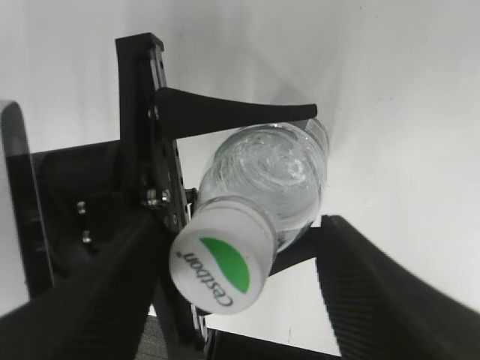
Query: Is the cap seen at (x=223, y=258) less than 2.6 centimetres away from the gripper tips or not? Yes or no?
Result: yes
